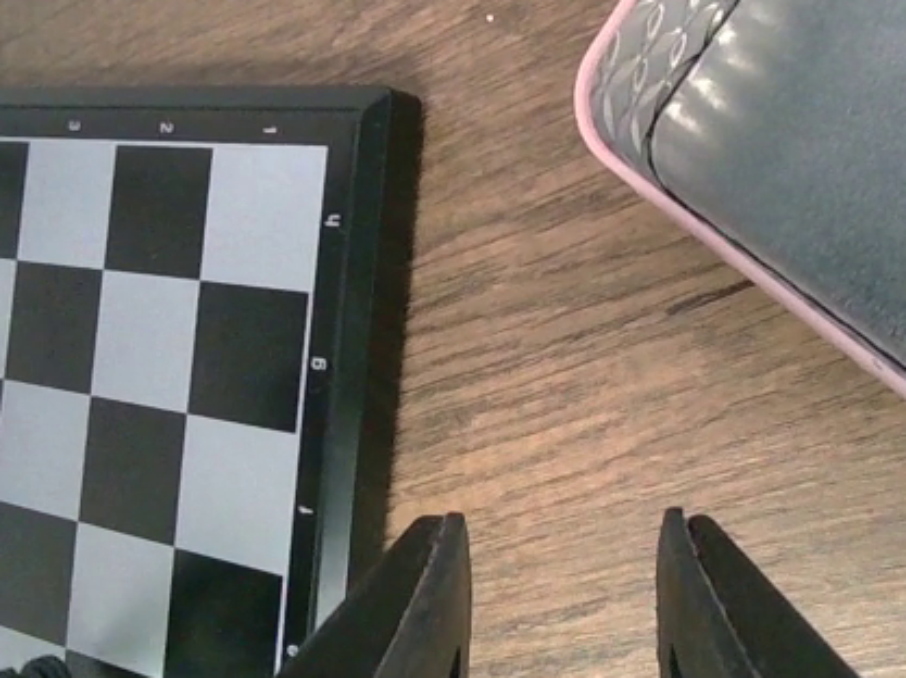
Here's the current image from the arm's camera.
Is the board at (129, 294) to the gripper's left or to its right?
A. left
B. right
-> A. left
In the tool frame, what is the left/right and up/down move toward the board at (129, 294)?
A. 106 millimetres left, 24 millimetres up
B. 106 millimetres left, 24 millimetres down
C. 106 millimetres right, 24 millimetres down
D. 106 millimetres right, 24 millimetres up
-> B. 106 millimetres left, 24 millimetres down
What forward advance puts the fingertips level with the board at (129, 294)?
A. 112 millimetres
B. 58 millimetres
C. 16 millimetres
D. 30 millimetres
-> A. 112 millimetres
